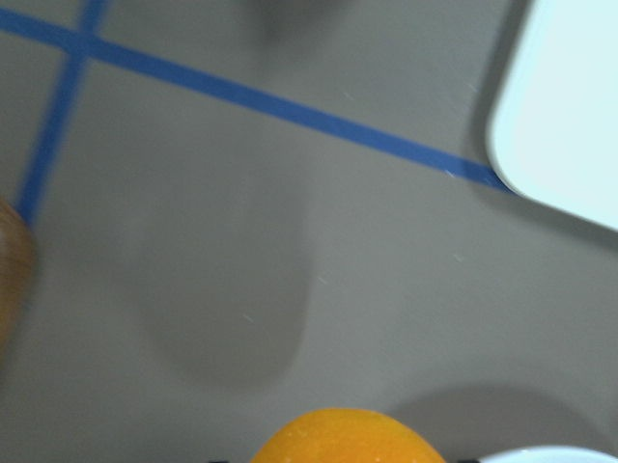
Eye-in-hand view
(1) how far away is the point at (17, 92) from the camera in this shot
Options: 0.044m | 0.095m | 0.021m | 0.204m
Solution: 0.204m
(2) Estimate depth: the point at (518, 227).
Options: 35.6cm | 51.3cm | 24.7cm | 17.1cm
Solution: 24.7cm
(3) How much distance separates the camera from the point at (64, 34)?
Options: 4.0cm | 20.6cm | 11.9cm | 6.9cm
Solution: 20.6cm
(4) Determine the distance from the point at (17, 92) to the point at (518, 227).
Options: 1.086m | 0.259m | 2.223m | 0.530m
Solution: 0.259m
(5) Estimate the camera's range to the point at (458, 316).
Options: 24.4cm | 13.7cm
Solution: 24.4cm
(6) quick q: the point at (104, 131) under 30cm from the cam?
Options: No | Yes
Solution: Yes
